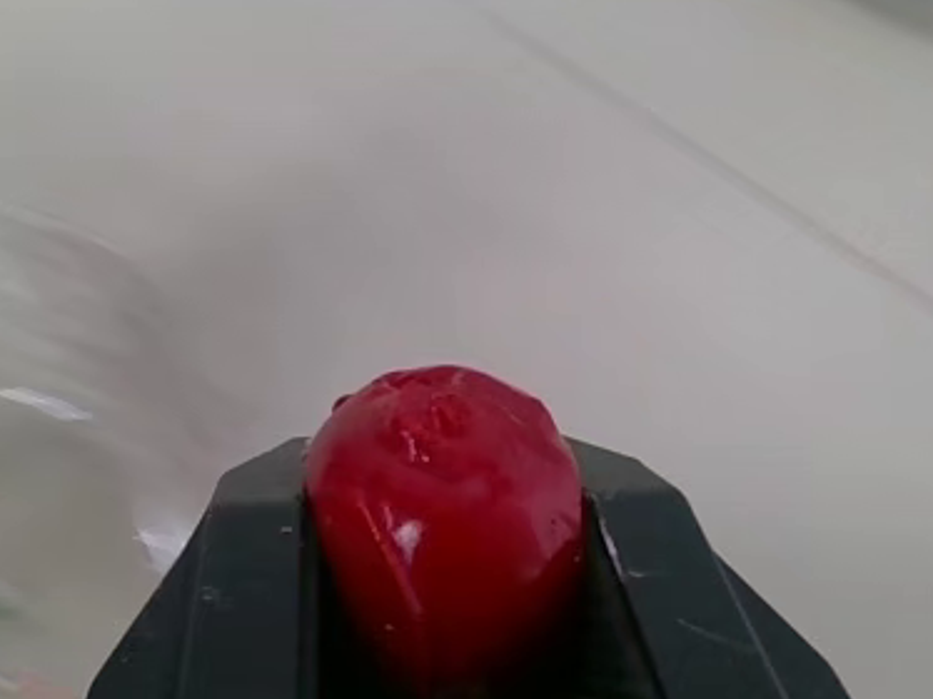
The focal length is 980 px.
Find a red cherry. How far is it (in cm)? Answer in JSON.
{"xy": [445, 485], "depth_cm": 7.0}
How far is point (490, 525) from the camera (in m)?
0.07
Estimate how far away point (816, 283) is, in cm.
30.2
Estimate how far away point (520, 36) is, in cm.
35.3
